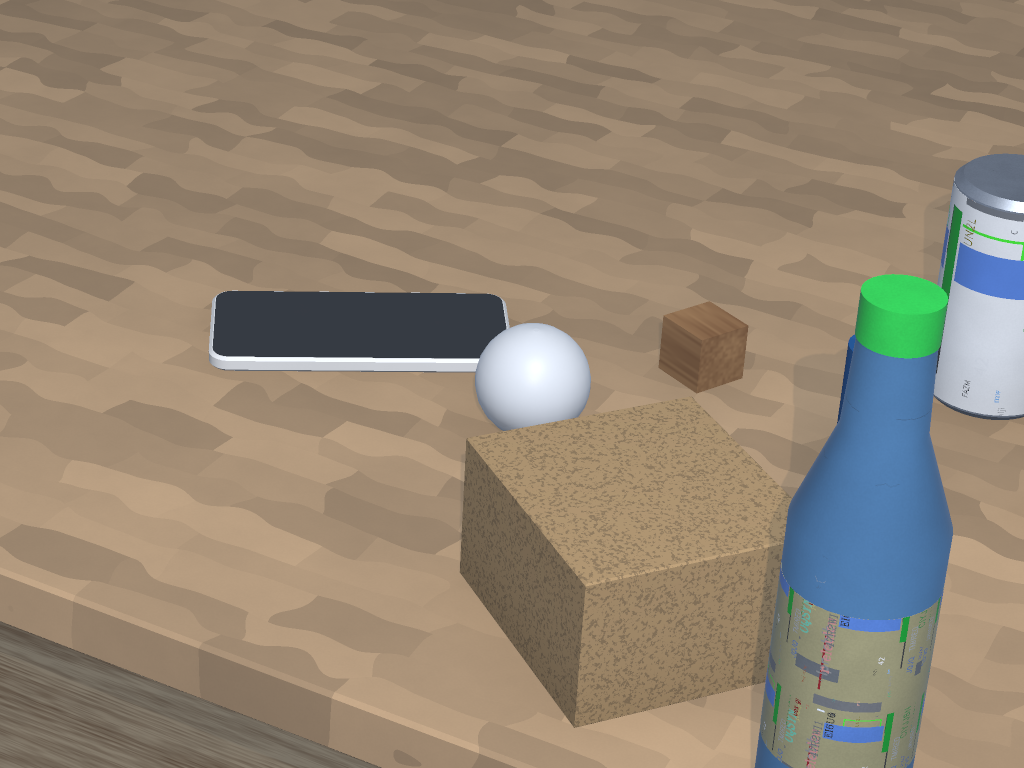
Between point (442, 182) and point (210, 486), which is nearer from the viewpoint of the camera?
point (210, 486)

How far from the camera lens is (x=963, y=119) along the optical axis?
155.4 centimetres

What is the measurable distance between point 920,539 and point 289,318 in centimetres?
49.2

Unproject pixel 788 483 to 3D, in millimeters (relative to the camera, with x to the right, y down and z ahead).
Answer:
(133, 48, 1152)

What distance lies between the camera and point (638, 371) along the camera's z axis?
1.24 metres

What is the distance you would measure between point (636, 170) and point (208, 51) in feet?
1.05

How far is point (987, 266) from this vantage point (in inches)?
46.17

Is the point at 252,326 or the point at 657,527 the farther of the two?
the point at 252,326

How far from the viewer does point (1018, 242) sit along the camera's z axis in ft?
3.81

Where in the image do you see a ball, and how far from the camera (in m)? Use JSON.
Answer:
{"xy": [532, 377], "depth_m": 1.139}

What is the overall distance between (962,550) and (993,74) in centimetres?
60.4

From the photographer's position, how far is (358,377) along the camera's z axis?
4.001 ft

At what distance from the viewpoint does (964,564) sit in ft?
3.60

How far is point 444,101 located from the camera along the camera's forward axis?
1.54 meters

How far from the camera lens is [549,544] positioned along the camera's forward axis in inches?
38.14

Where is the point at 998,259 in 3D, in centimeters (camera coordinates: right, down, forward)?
(23.8, -6.1, 116.8)

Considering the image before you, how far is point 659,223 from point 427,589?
0.40 m

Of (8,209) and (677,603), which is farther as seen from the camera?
(8,209)

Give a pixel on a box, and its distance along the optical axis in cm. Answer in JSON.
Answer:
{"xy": [626, 555], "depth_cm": 96.1}
